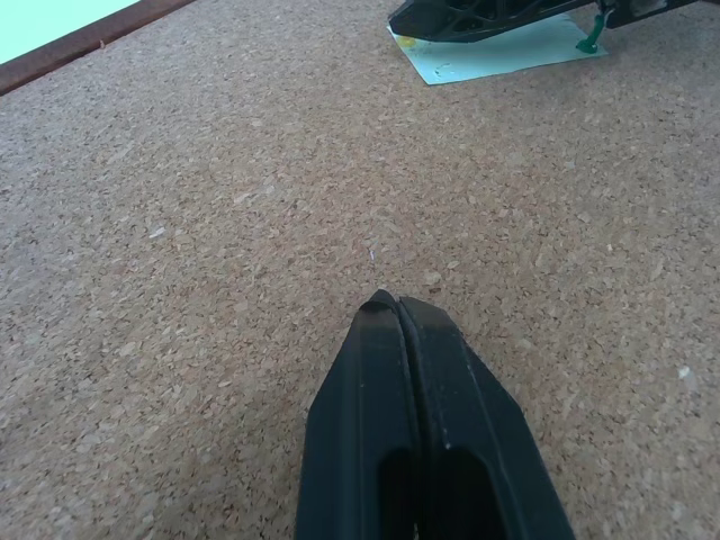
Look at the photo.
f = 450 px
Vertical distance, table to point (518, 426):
28 mm
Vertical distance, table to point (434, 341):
23 mm
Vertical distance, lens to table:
94 mm
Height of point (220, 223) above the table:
0 mm
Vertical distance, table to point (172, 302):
0 mm
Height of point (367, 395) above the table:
32 mm
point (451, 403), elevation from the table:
31 mm
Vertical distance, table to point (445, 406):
32 mm
